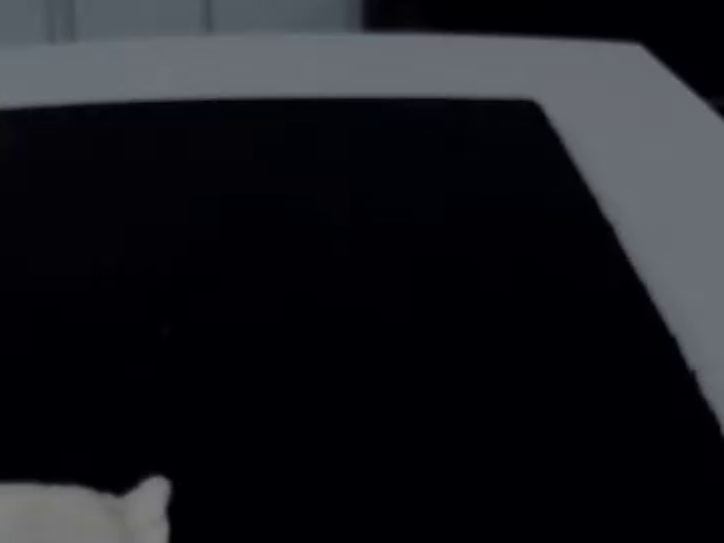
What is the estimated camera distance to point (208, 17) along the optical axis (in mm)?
3557

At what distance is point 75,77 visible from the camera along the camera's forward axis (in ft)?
3.193

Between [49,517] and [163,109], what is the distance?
49.0cm

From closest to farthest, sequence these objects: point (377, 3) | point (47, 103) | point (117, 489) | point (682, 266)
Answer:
point (117, 489) → point (682, 266) → point (47, 103) → point (377, 3)

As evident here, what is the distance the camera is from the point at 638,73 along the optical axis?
3.395 ft

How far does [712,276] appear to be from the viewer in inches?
25.34

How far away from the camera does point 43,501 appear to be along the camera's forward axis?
1.353 ft

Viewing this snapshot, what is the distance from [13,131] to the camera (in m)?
0.801

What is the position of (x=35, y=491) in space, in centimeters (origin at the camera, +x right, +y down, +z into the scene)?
(-12.9, 8.5, 41.7)

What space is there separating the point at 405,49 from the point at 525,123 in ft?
0.884

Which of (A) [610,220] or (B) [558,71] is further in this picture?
(B) [558,71]

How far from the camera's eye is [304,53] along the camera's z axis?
1.035m

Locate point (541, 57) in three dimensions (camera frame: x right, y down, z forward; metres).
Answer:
(0.175, -0.212, 1.058)

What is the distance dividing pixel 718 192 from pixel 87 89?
20.90 inches

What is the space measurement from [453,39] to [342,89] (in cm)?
21.7

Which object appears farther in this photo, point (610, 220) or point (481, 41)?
point (481, 41)

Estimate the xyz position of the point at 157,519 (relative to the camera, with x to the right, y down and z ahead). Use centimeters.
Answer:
(-7.6, 9.1, 40.1)

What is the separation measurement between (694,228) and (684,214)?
2.2 centimetres

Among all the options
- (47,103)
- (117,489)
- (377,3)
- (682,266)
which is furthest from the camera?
(377,3)

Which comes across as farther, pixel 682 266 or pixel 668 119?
pixel 668 119

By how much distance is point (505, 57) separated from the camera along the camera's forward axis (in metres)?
1.054

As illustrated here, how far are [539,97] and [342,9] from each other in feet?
8.965

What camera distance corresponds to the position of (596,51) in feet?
3.608
